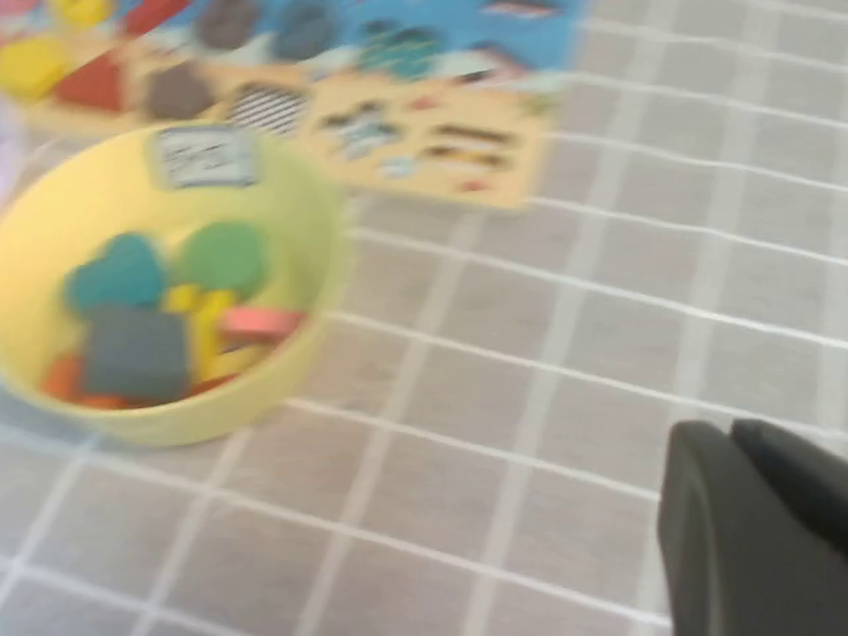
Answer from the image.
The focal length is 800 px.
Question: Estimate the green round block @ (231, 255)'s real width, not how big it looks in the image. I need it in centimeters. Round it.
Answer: 3

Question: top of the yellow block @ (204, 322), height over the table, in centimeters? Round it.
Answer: 2

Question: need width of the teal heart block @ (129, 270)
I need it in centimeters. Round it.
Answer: 3

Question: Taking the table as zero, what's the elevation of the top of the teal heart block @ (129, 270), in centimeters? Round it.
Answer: 3

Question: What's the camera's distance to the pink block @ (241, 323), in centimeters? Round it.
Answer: 28

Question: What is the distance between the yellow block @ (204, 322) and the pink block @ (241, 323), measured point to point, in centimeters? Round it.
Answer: 2

